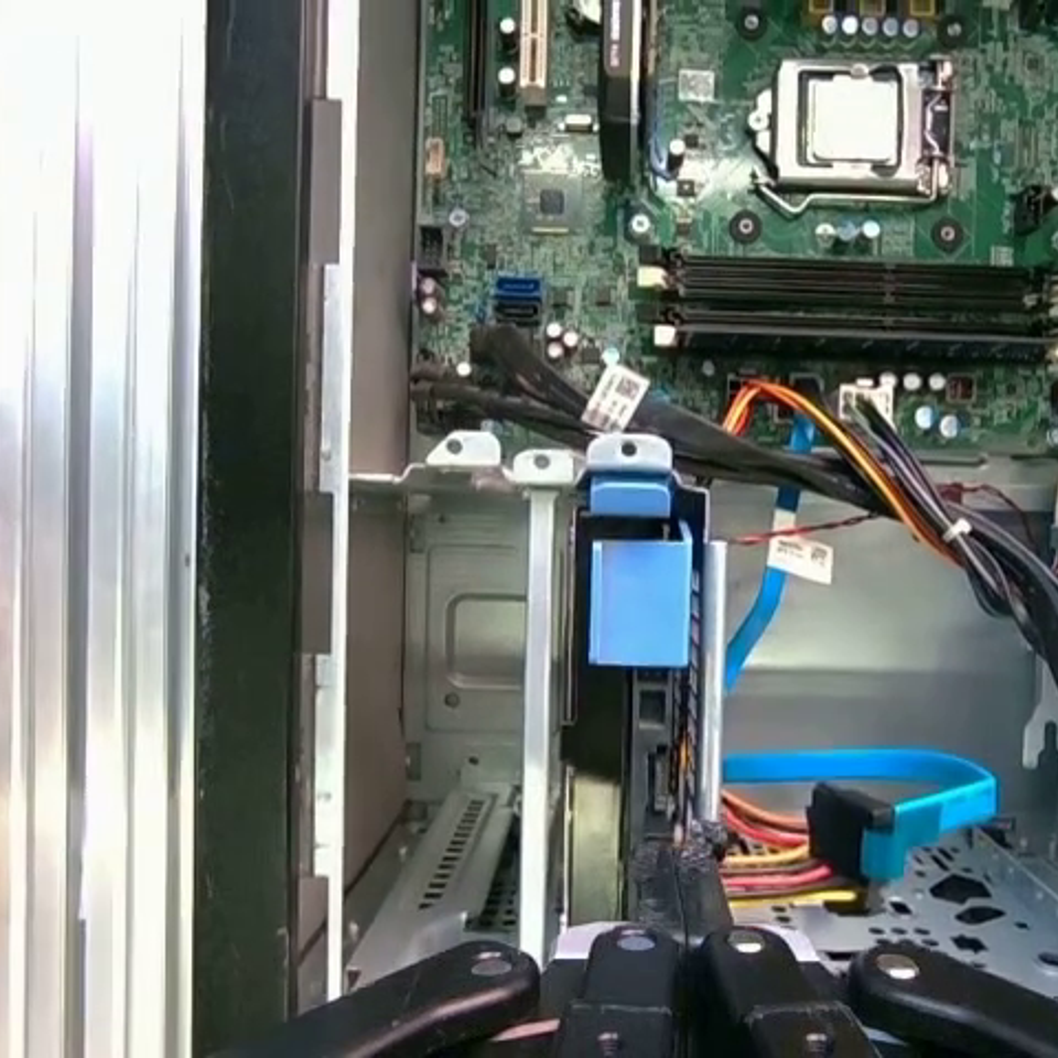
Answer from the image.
Prompt: To get the processor socket more centred, should the arm rotate the camera a bit right?
Response: Yes

Prompt: If I pad the canvas so the processor socket ends up centred, which side needs no padding, right or left?
Response: Left

